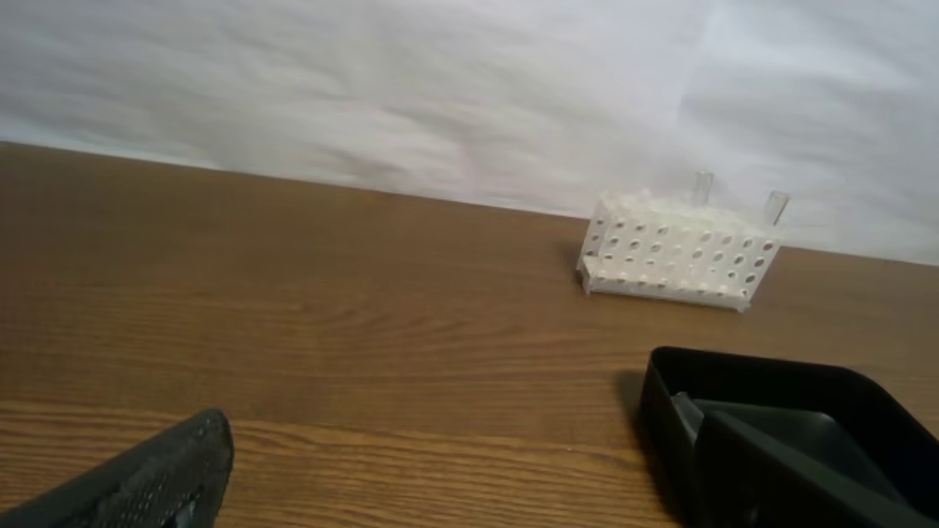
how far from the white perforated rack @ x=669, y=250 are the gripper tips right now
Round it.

43cm

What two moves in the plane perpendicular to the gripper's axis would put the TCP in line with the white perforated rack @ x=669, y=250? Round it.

right by 20cm; down by 12cm

